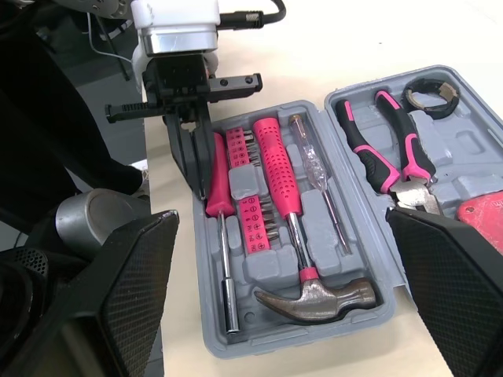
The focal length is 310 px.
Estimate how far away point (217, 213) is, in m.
0.24
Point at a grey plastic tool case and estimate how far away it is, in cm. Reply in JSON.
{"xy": [461, 143], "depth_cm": 24.2}
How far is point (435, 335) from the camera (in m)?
0.08
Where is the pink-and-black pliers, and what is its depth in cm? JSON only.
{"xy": [409, 192], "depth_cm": 21.9}
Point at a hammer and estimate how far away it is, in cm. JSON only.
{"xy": [322, 304], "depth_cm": 19.0}
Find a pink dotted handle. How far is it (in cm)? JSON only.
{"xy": [284, 188], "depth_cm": 23.5}
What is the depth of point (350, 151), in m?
0.25
